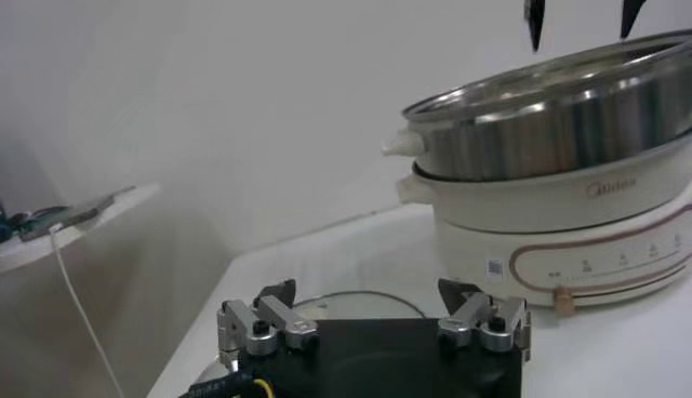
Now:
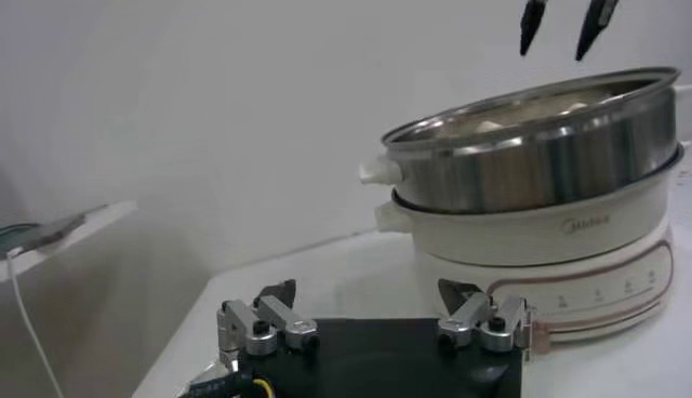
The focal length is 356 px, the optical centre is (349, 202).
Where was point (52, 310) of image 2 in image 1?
[85, 290]
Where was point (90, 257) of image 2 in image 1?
[118, 240]
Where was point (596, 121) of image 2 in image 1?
[622, 83]
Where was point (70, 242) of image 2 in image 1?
[101, 222]
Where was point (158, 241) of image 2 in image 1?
[182, 223]
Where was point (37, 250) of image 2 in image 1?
[75, 226]
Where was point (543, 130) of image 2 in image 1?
[567, 94]
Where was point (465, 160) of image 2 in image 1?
[487, 128]
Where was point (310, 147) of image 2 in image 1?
[328, 127]
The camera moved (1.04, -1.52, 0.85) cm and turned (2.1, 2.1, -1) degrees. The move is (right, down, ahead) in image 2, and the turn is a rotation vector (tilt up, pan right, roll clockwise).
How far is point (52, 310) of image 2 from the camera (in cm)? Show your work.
In image 1: (85, 290)
Lens distortion: small
Without the rotation = (85, 290) rotated by (-2.1, -2.1, 1) degrees = (60, 302)
Shift in x = 60 - 52 = 8 px, too small to triangulate
Depth ≈ 77.5 cm
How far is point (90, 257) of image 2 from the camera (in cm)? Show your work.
In image 1: (118, 240)
Lens distortion: small
Without the rotation = (118, 240) rotated by (-2.1, -2.1, 1) degrees = (97, 250)
Shift in x = 97 - 90 = 7 px, too small to triangulate
Depth ≈ 75.5 cm
